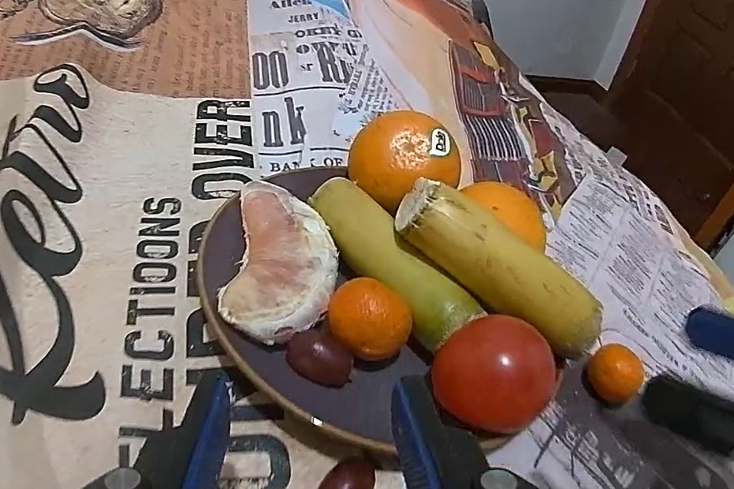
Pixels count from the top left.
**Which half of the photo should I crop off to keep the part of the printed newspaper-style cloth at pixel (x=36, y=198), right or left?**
right

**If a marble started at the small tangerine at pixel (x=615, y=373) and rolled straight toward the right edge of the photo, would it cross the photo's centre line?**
no

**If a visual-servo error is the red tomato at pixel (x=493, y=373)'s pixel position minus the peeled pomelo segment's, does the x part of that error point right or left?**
right

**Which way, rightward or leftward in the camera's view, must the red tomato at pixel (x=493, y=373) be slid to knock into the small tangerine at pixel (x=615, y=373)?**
rightward

